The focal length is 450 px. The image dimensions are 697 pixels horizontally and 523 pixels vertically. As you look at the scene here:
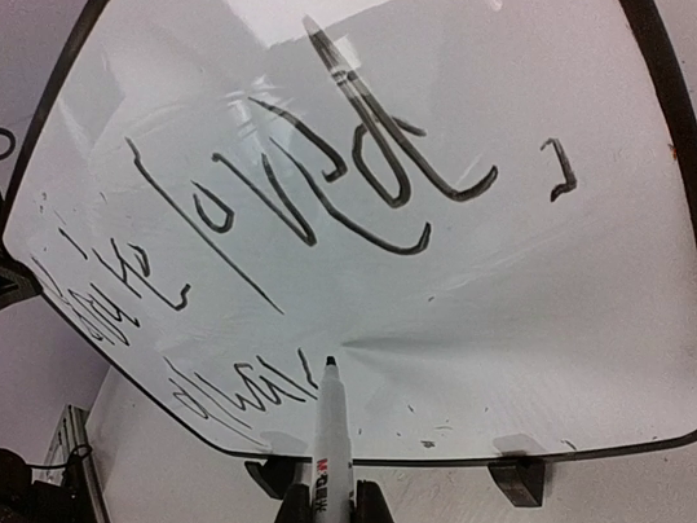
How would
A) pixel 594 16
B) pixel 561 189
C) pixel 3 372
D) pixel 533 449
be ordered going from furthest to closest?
pixel 3 372
pixel 533 449
pixel 561 189
pixel 594 16

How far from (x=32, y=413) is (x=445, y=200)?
72.8 cm

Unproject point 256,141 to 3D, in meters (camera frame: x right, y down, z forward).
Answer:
(-0.022, -0.029, 0.102)

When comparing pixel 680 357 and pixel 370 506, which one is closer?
pixel 370 506

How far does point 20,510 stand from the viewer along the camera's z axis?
35.8cm

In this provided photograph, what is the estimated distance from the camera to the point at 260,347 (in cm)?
16.7

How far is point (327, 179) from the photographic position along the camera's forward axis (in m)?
0.103

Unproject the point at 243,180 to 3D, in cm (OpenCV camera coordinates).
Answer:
(-2.7, -2.1, 11.2)

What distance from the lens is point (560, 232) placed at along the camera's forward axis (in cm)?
8.9

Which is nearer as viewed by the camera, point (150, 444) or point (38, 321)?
point (150, 444)

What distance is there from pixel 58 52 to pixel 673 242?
2.222 feet

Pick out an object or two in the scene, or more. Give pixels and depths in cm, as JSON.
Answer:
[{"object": "marker", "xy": [330, 461], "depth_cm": 9.8}]

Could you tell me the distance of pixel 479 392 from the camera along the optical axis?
13.7cm

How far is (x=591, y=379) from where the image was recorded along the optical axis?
0.377 ft

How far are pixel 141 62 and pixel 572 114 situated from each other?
0.098 metres

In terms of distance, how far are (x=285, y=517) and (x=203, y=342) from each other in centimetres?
11.8

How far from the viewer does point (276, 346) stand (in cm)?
16.1

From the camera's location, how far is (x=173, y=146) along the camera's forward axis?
112mm
